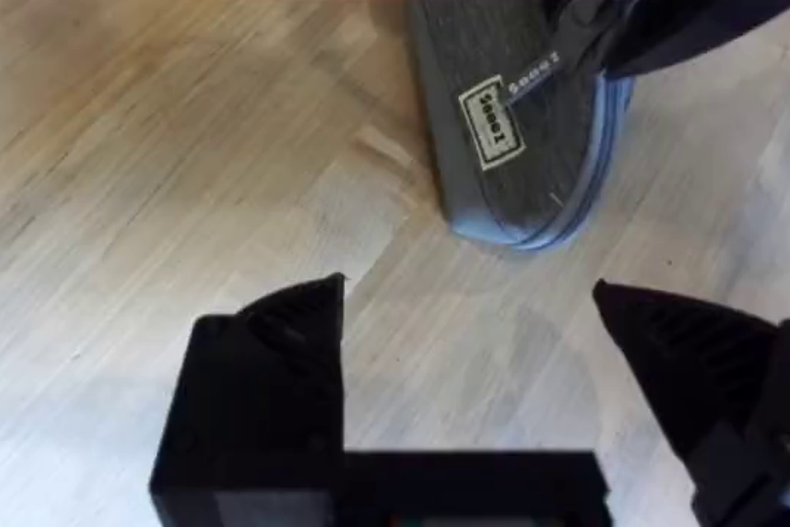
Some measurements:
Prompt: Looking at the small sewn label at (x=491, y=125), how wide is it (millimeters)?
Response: 18 millimeters

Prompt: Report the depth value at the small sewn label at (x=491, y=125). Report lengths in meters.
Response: 0.234 meters

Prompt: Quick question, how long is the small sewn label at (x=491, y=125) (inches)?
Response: 1.5 inches

